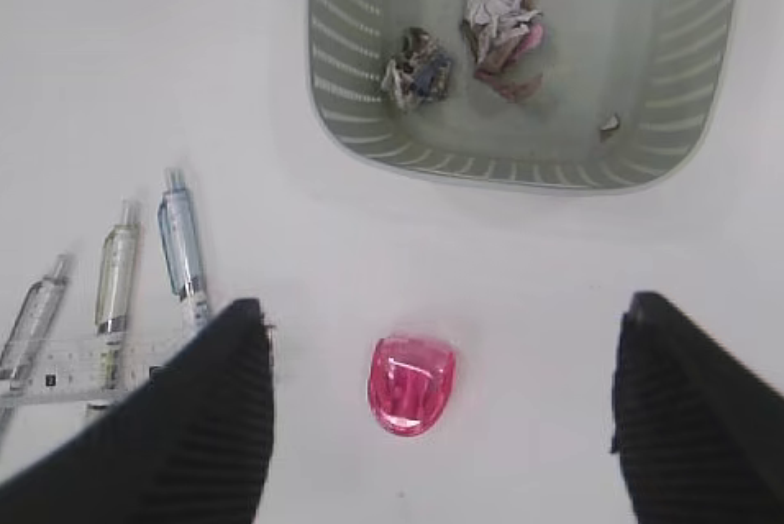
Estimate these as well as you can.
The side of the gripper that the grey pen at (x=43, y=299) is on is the left.
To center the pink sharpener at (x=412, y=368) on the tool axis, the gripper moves 0.9 cm to the left and 16.3 cm down.
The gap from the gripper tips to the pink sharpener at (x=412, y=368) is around 24.9 cm.
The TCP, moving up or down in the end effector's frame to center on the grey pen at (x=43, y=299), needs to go 15.1 cm down.
